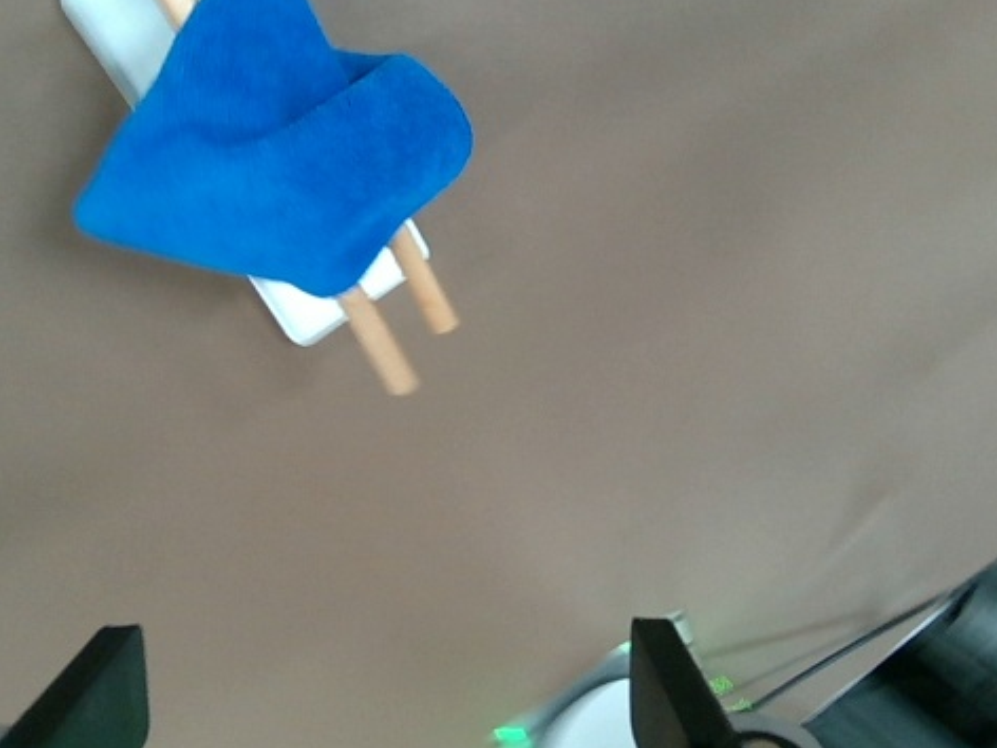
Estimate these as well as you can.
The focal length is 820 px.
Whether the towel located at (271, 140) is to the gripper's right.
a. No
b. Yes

a.

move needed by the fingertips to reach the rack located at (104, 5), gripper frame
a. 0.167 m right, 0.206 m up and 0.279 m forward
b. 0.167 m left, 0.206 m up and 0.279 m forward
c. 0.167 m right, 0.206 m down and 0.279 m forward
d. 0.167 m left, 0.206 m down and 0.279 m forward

b.

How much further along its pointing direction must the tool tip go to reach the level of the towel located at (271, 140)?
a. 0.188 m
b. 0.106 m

a.

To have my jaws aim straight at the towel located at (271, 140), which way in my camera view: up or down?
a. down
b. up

b.

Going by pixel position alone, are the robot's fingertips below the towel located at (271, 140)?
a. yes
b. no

a.

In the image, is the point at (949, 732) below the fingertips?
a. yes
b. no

a.

